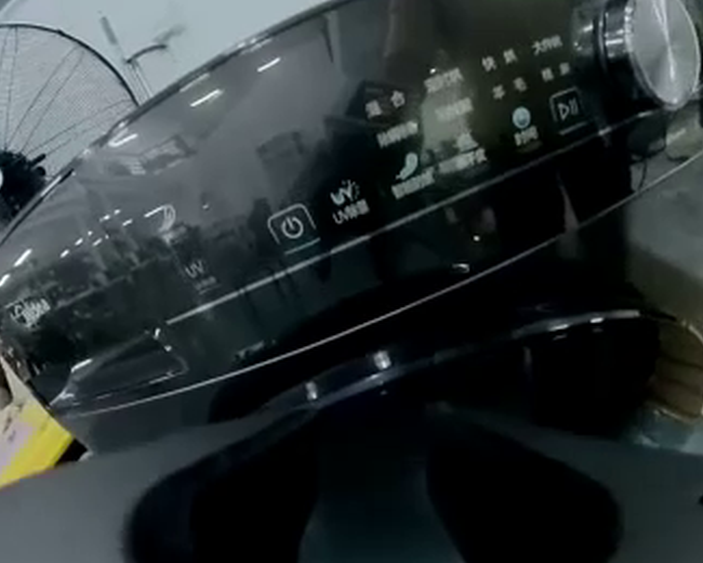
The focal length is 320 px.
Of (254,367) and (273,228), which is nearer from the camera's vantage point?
(273,228)

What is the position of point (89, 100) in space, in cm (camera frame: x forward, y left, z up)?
(71.0, 75.9, 49.9)

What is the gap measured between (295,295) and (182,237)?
0.060 meters

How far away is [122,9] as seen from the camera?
2.024 ft

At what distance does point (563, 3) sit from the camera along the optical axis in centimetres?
9.7

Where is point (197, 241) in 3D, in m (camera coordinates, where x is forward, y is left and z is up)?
(0.144, 0.072, 0.018)

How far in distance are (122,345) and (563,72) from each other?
0.275 metres

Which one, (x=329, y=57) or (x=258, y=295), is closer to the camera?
(x=329, y=57)

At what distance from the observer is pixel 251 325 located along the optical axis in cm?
16.6

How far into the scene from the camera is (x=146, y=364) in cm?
18.1

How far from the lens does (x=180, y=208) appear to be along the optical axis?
13.6 cm

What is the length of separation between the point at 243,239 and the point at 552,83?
157mm

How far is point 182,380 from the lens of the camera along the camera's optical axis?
186 mm

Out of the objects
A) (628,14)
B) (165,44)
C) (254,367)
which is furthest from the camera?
(165,44)

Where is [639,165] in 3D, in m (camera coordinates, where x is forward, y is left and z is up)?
(0.133, -0.156, 0.060)

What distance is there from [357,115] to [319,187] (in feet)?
0.111

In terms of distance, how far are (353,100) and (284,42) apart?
0.036 m

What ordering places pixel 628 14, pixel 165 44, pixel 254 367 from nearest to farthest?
1. pixel 628 14
2. pixel 254 367
3. pixel 165 44

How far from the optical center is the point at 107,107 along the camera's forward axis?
723 millimetres

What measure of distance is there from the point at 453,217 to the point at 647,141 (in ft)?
0.402

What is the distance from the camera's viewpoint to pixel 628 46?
93 millimetres

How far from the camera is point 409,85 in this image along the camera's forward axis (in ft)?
0.378

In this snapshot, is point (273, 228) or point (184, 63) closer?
point (273, 228)
